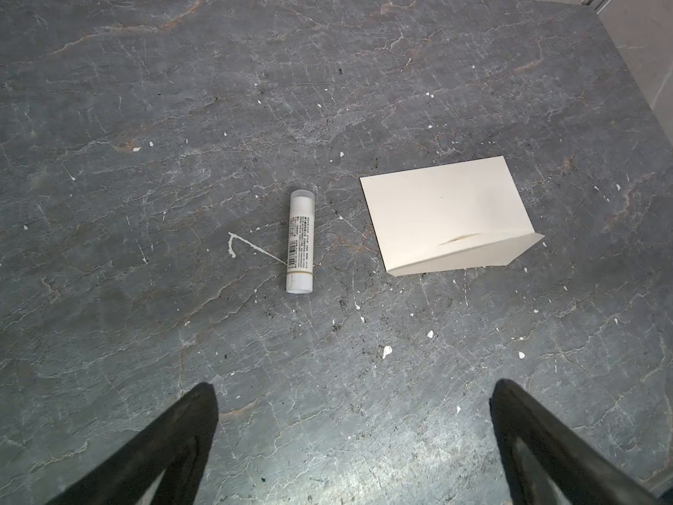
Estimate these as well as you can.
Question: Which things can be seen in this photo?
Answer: A white labelled tube, a cream folded card or envelope, a bit of white string, small white scraps, a dark grey marbled surface and two dark gripper fingers.

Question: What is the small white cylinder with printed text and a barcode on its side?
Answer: It looks like a glue stick or a similar capped tube.

Question: How far off is the envelope located at column 441, row 210 from whoever took this picture? Use a full sentence.
Answer: The envelope located at column 441, row 210 sits about 0.341 m away.

Question: What depth would a depth sensor at the camera report for the glue stick located at column 300, row 244? Use a full sentence.
Answer: The camera is 0.277 m from the glue stick located at column 300, row 244.

Question: How far from the camera would you say point column 109, row 144 is? Tell me briefly.
Answer: It's about 0.298 m away.

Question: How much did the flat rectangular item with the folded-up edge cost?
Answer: The photo doesn't show what it cost, so I can't tell.

Question: Given 0.73 m, is the spot located at column 126, row 109 nearer the camera than that?
Answer: Yes

